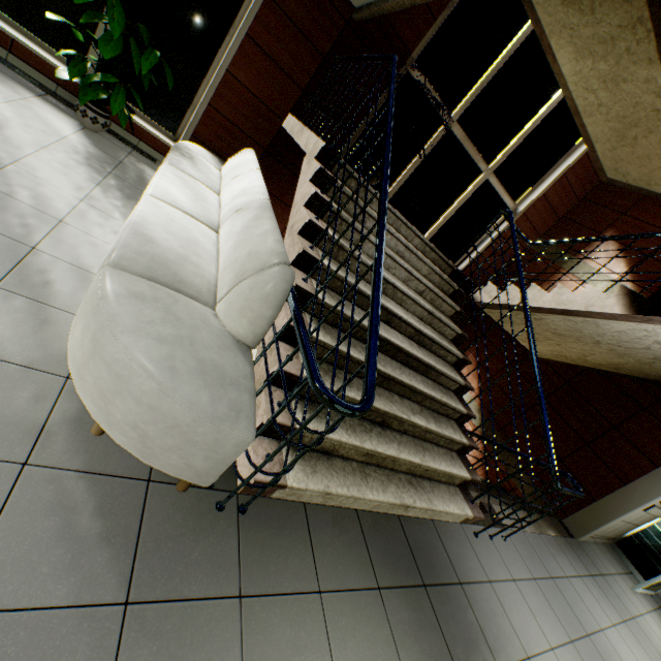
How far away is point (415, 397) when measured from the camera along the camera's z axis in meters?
3.31

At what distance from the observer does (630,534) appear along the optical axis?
6.17 meters

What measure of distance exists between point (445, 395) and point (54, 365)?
3355 mm

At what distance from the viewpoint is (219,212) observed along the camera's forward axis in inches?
129

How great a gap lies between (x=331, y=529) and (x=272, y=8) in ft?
19.6

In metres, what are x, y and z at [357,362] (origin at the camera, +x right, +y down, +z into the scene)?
(0.23, 0.26, 2.74)

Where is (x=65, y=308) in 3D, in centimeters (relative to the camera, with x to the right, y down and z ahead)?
(-165, -14, 206)

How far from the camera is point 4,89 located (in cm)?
350

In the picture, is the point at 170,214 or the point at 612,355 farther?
the point at 612,355

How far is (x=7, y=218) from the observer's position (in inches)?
89.5

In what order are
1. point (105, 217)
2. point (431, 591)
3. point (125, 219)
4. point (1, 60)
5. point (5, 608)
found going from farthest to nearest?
point (1, 60) → point (125, 219) → point (105, 217) → point (431, 591) → point (5, 608)

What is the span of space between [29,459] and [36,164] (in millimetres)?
2848

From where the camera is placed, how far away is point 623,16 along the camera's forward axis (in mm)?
3945

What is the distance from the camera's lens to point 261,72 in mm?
4691

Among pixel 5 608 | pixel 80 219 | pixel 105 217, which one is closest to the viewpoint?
pixel 5 608

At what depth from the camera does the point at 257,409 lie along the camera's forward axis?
7.07 ft

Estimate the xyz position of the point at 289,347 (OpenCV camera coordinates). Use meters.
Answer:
(-0.30, 0.13, 2.47)

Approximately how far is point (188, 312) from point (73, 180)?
8.31 feet

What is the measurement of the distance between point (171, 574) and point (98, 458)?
64cm

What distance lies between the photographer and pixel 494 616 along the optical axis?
2.65 metres

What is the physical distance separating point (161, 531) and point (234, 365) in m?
0.83

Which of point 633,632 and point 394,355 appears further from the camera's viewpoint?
point 633,632

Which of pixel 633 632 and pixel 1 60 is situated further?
pixel 633 632
